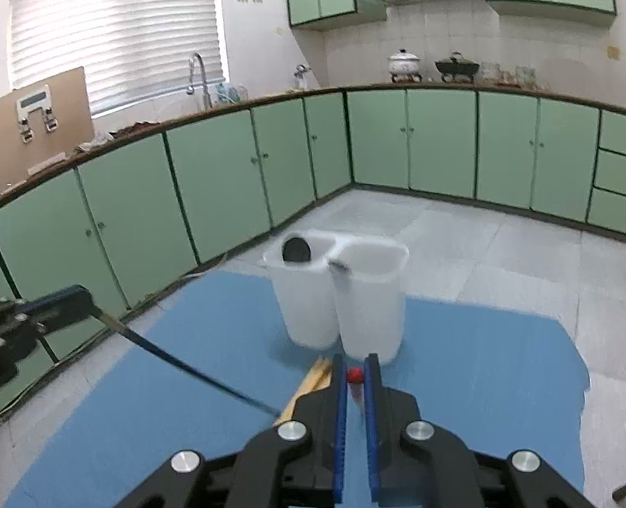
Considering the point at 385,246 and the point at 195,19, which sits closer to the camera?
the point at 385,246

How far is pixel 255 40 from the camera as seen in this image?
215.6 cm

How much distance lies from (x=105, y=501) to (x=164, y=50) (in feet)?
7.292

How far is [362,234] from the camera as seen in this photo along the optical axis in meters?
1.839

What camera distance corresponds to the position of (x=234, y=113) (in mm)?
1595

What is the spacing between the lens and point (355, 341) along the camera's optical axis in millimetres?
364

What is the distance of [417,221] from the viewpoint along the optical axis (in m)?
1.890

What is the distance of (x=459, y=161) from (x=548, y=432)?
1979 millimetres

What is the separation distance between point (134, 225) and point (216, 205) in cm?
44.3

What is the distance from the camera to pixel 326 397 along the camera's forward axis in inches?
3.69

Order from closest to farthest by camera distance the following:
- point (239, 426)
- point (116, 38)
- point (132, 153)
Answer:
point (239, 426) → point (132, 153) → point (116, 38)

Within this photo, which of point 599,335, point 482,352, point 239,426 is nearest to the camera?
point 239,426

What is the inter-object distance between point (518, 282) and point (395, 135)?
131.5 cm

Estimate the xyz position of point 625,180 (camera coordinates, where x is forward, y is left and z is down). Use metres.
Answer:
(1.249, -1.664, -0.455)

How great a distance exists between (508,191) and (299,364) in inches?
75.37

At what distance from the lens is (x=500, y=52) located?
1820 mm

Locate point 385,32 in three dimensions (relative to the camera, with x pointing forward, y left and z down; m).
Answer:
(2.286, -0.516, -1.798)

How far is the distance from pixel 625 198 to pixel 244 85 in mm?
2537

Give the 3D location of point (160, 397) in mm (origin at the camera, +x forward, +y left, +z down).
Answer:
(366, 193, 171)

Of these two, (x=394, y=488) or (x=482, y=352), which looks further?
(x=482, y=352)

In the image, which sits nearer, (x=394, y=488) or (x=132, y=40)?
(x=394, y=488)

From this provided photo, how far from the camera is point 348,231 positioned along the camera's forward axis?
1.896 meters

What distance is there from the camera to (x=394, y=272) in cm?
31.4
